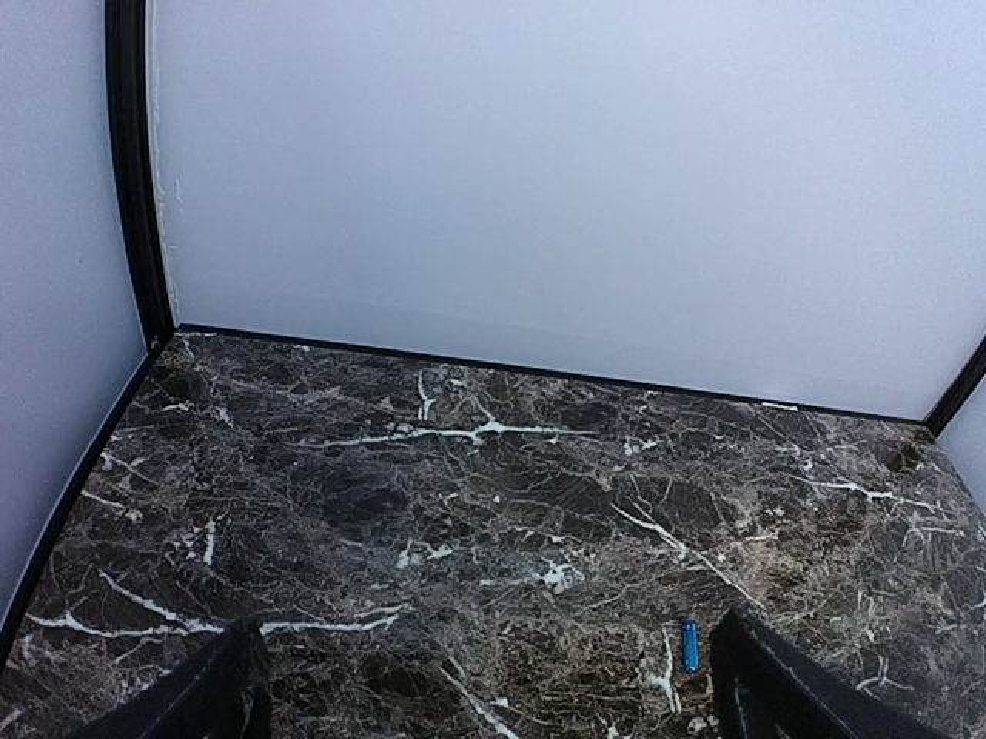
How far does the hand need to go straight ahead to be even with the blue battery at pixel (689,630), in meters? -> 0.179 meters
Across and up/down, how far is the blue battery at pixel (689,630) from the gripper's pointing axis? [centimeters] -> 15.7 centimeters right and 23.7 centimeters down
